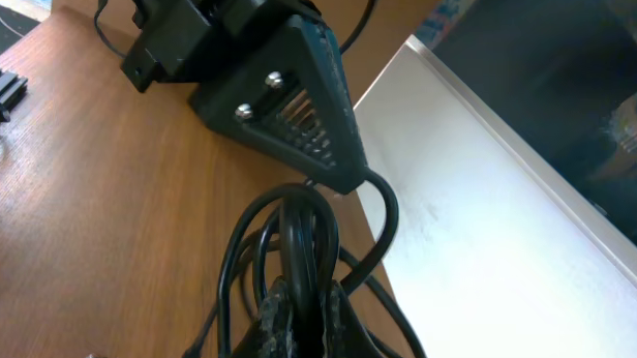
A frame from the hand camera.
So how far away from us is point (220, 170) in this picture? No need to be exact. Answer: Approximately 69 cm.
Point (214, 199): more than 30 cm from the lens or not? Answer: Yes
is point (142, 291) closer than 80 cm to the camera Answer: Yes
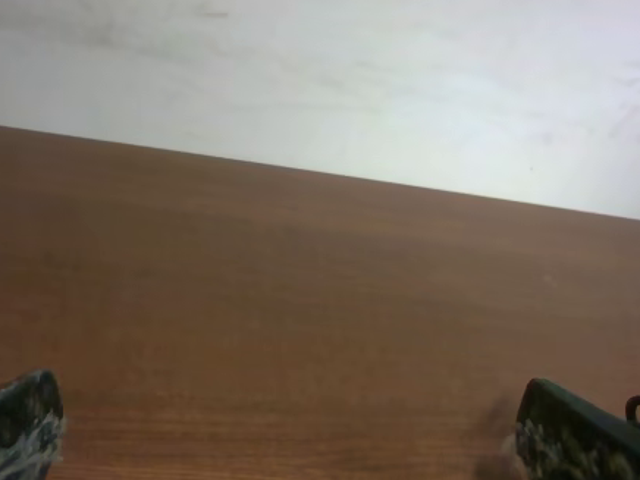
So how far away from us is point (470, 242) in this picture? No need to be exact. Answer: Approximately 55 cm.
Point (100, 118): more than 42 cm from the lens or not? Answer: Yes
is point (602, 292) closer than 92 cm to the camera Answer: Yes
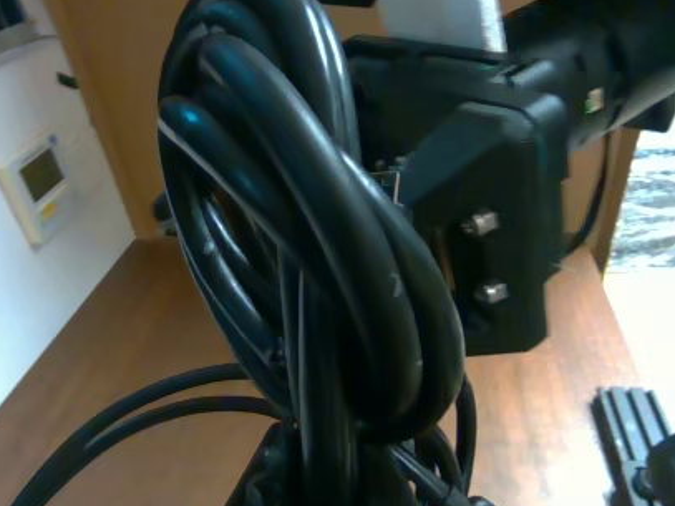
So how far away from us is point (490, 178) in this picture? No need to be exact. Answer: Approximately 12 cm.
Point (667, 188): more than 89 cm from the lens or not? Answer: Yes
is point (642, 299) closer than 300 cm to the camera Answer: Yes
